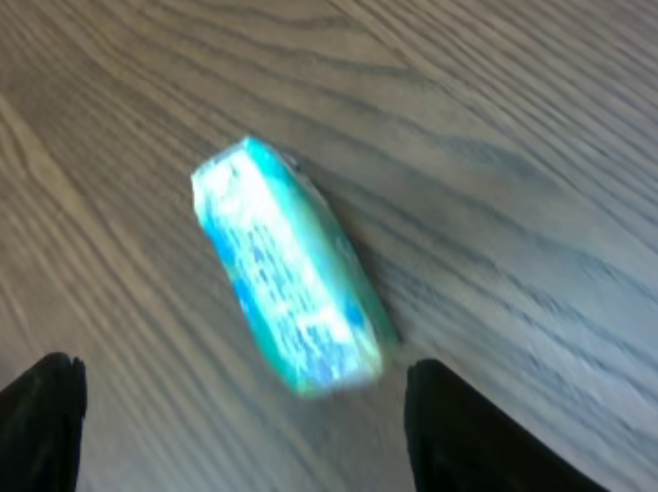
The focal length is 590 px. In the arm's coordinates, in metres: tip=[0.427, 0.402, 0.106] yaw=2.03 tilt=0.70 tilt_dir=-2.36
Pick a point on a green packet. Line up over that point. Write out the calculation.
Green packet: pixel (317, 316)
Spot straight below the gripper: (317, 360)
Offset right in the picture ~ 0.000 m
Offset up in the picture ~ 0.011 m
Picture right, in the arm's axes = (cos(yaw), sin(yaw)) = (cos(2.03), sin(2.03)) = (-0.443, 0.896)
Picture up, in the arm's axes = (-sin(yaw), cos(yaw)) = (-0.896, -0.443)
Move = offset right * picture right + offset up * picture up = 0.000 * (-0.443, 0.896) + 0.011 * (-0.896, -0.443) = (-0.010, -0.005) m
Target = tip + move = (0.427, 0.402) + (-0.010, -0.005) = (0.417, 0.397) m
Length of the move = sqrt((-0.010)**2 + (-0.005)**2) = 0.011 m
Lined up before moving (within 0.02 m)? 0.011 < 0.02, so yes
